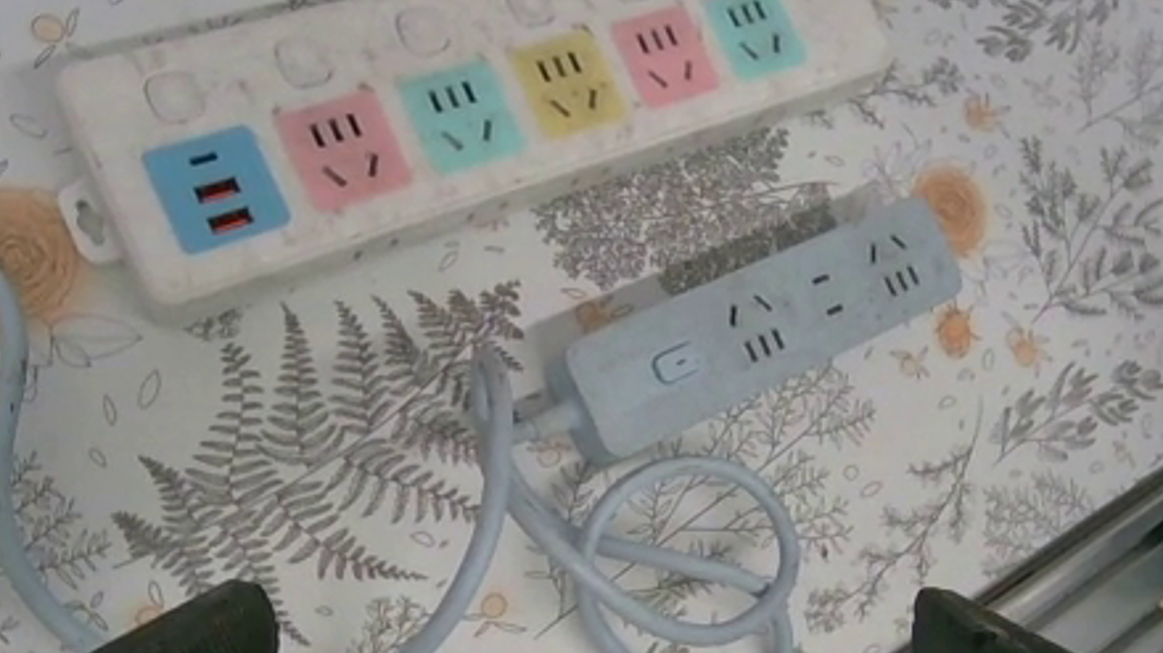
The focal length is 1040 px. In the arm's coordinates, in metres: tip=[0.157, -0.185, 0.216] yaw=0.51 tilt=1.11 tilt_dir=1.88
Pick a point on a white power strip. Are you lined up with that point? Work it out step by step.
White power strip: at (292, 144)
Going straight down, the gripper lands at: (363, 651)
Gap right in the image ≈ -0.035 m
Gap up in the image ≈ 0.155 m
Image right, in the arm's axes = (cos(yaw), sin(yaw)) = (cos(0.51), sin(0.51)) = (0.873, 0.488)
Image up, in the arm's axes = (-sin(yaw), cos(yaw)) = (-0.488, 0.873)
Move = gap right · image right + gap up · image up = -0.035 · (0.873, 0.488) + 0.155 · (-0.488, 0.873) = (-0.106, 0.118) m
New position = tip + move = (0.157, -0.185) + (-0.106, 0.118) = (0.051, -0.067) m
Distance to move = √((-0.106)² + 0.118²) = 0.159 m
Lined up (within 0.02 m)? 0.159 ≥ 0.02, so no
